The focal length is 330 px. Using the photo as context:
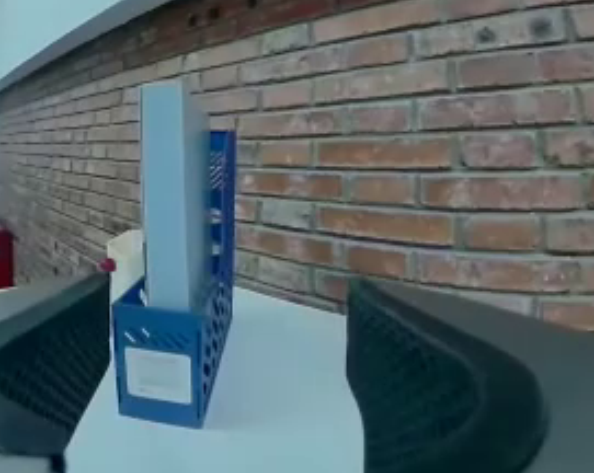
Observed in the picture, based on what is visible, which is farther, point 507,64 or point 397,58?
point 397,58

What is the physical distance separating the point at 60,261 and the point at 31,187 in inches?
19.67

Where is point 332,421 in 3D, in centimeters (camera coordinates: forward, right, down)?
(35.3, 4.0, 19.2)

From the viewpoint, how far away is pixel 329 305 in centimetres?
63.5

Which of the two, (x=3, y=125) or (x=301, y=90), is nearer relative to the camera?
(x=301, y=90)

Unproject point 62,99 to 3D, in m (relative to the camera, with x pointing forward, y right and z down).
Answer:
(1.104, -1.000, -0.532)

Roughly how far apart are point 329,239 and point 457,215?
21.6 centimetres

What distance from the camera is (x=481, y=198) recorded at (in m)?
0.482

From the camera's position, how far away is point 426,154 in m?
0.505

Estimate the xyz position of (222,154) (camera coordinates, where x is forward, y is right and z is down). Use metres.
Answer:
(0.458, -0.106, -0.115)

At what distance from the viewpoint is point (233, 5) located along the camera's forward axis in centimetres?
61.4

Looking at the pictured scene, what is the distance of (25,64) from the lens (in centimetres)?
106.5

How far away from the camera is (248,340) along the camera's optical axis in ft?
1.675

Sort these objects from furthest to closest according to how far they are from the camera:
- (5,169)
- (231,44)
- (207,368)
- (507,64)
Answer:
(5,169), (231,44), (507,64), (207,368)

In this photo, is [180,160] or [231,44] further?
[231,44]

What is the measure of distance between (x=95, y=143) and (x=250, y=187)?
70.0 centimetres

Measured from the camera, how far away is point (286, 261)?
665 mm

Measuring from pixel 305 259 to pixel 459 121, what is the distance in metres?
0.353

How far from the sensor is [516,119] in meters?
0.433

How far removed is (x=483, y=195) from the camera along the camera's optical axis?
0.480 m

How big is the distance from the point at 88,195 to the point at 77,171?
13.1 cm

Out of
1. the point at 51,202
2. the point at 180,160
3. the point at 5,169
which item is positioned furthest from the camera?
the point at 5,169

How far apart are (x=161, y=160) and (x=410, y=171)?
396mm
